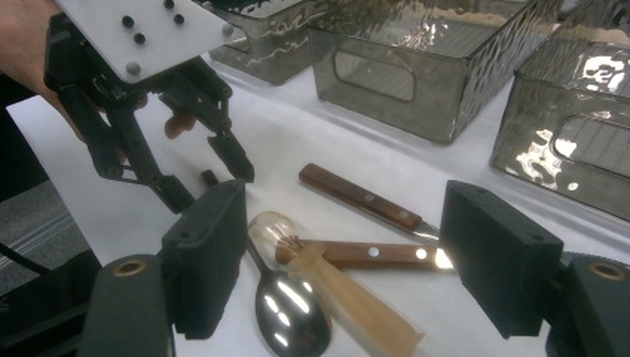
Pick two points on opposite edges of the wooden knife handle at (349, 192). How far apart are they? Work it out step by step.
Real size ~ 9.5 cm
Edge pixels: (302, 170), (416, 225)
Size in pixels = sqrt((416 - 302)**2 + (225 - 170)**2) = 127 px
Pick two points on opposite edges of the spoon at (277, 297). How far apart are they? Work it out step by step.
Real size ~ 3.3 cm
Edge pixels: (256, 300), (315, 294)
Size in pixels = sqrt((315 - 256)**2 + (300 - 294)**2) = 59 px
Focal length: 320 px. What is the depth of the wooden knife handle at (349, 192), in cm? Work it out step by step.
Depth = focal length * real size / size in pixels = 320 * 9.5 / 127 = 23.9 cm
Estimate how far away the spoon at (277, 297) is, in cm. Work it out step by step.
Depth = focal length * real size / size in pixels = 320 * 3.3 / 59 = 17.9 cm
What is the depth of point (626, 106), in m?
0.164
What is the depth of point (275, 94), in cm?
36.6
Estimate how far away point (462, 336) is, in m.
0.165
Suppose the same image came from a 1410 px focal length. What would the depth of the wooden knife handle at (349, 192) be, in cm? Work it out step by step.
Depth = focal length * real size / size in pixels = 1410 * 9.5 / 127 = 105.5 cm
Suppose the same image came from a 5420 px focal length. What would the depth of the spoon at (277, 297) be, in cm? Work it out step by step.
Depth = focal length * real size / size in pixels = 5420 * 3.3 / 59 = 303.2 cm
